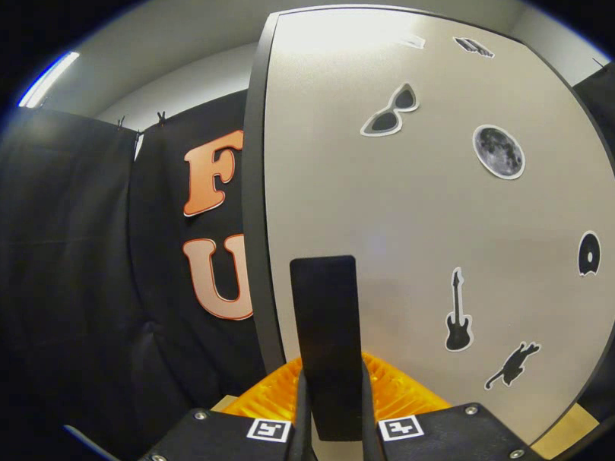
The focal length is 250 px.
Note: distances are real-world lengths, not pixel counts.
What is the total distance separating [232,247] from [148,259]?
410 millimetres

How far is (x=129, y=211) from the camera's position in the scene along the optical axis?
0.881 metres

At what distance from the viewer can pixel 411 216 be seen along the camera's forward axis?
14.2cm

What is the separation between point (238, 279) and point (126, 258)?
0.529 m

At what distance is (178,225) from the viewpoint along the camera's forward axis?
33.44 inches

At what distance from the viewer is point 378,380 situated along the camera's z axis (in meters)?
0.095

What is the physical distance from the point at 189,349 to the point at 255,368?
0.963 feet

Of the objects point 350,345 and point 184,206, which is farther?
point 184,206

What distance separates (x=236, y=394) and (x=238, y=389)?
3.4 centimetres

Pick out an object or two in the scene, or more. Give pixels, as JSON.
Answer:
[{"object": "shoe cabinet door", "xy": [447, 219]}, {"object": "guitar", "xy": [458, 312]}, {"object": "moon", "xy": [499, 151]}, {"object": "cat", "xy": [512, 365]}]

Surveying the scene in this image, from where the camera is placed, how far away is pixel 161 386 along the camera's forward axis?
2.283 ft

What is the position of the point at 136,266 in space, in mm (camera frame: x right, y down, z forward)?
(-707, 148, 836)

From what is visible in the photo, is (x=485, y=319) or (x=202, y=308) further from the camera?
(x=202, y=308)

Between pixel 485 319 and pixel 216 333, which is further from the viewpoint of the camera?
pixel 216 333

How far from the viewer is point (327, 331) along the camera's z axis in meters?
0.102

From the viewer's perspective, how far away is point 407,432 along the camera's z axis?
0.149 ft

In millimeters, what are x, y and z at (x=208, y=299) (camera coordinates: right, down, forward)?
(-351, 267, 791)

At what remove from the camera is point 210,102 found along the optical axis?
0.901 metres
